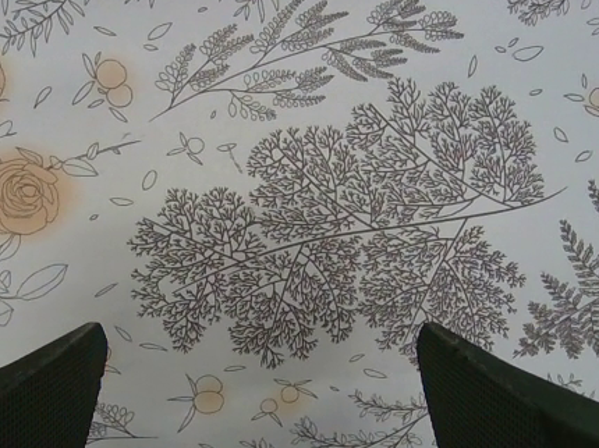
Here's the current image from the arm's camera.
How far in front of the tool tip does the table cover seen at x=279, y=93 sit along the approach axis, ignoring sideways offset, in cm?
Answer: 8.6
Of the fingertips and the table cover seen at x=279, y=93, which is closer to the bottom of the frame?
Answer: the fingertips
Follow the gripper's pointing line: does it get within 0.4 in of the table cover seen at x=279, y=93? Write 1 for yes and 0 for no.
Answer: 0
